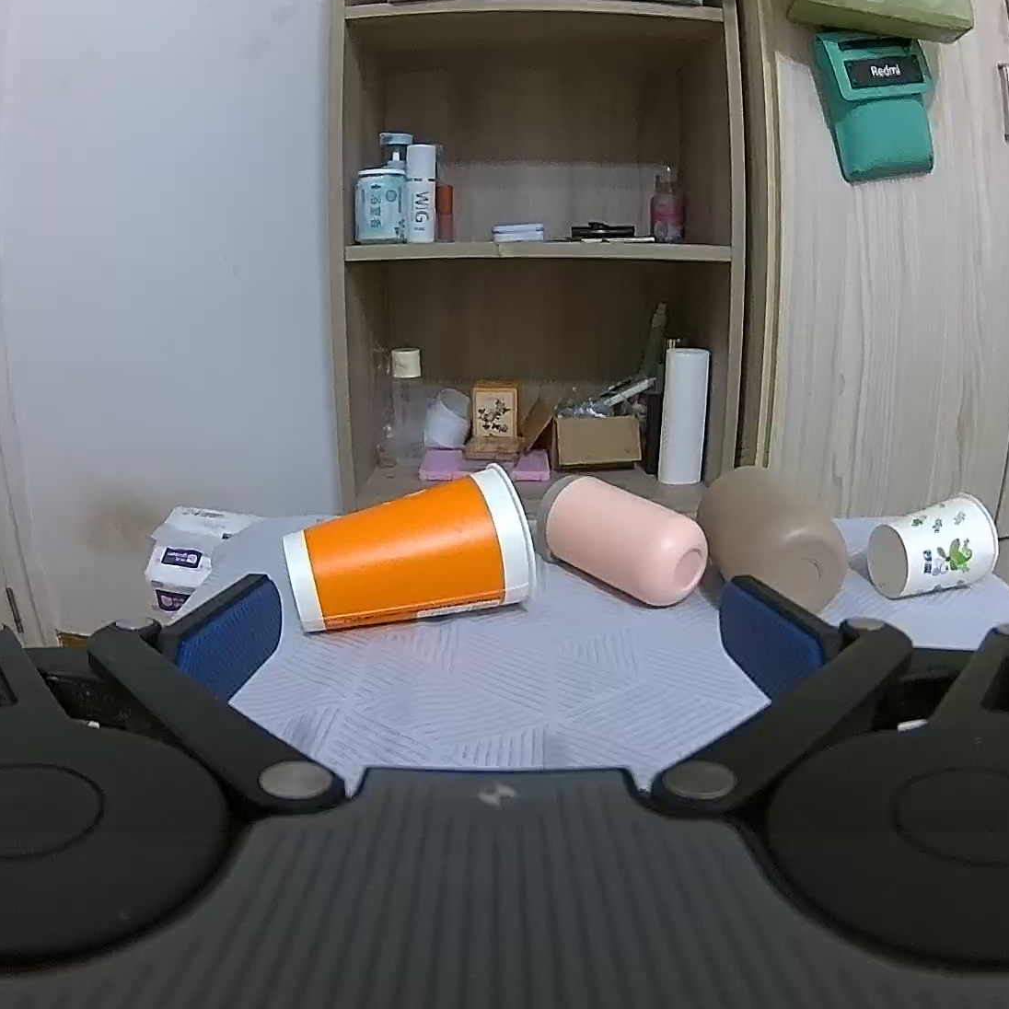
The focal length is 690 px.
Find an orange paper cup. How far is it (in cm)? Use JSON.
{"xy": [407, 562], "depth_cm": 38.2}
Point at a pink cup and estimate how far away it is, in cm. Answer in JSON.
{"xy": [623, 539], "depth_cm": 42.8}
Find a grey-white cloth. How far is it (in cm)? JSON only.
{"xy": [485, 691], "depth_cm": 34.1}
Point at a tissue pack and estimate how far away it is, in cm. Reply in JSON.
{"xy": [186, 558], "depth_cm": 96.7}
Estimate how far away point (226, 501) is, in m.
1.24
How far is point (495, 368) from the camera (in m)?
1.09
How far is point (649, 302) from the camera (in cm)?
106.0
